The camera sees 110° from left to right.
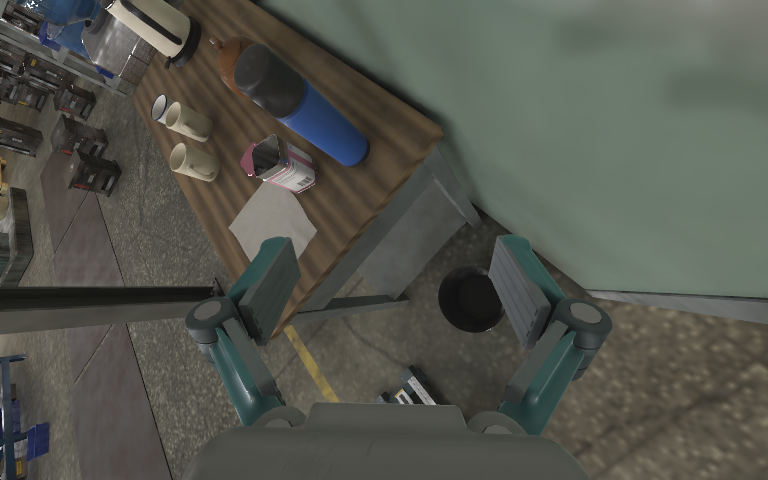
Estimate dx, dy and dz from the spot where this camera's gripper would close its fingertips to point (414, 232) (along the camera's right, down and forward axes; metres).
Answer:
(0.130, -0.041, 1.069)

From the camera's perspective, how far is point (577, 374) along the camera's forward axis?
0.091 m

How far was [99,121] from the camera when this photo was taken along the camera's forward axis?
3673mm

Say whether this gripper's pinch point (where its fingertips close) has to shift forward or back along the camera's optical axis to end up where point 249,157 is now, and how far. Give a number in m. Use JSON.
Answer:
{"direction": "forward", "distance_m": 0.592}

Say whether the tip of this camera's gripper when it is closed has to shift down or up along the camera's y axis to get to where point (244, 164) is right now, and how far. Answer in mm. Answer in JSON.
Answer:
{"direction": "up", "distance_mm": 210}

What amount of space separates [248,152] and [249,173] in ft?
0.208

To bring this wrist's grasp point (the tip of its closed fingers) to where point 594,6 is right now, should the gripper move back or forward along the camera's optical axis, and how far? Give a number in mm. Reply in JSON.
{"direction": "forward", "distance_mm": 23}

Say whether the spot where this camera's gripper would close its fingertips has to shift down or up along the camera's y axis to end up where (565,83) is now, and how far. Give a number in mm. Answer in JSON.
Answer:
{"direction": "up", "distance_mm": 137}

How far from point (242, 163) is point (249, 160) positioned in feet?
0.090

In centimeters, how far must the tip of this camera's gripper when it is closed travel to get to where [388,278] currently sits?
110.4

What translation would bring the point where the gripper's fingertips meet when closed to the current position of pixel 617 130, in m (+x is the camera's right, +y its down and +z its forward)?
(0.191, -0.099, 0.093)

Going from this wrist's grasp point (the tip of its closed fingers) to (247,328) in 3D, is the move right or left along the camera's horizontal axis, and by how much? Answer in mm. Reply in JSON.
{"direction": "left", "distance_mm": 58}

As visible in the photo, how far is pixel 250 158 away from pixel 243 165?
0.029 metres

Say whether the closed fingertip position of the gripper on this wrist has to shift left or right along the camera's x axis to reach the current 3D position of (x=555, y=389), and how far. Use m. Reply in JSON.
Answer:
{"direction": "right", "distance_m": 0.042}

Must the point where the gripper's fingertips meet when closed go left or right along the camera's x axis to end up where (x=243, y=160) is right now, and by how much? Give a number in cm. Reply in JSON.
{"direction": "left", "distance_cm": 38.3}

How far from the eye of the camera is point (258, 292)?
0.103 meters

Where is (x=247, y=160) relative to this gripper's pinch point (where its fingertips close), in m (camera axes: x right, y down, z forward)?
(-0.369, -0.220, 0.594)

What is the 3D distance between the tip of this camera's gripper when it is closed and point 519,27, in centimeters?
21.4

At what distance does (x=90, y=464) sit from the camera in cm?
247.3

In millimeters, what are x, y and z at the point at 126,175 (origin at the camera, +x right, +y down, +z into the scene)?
(-2872, -720, 3054)
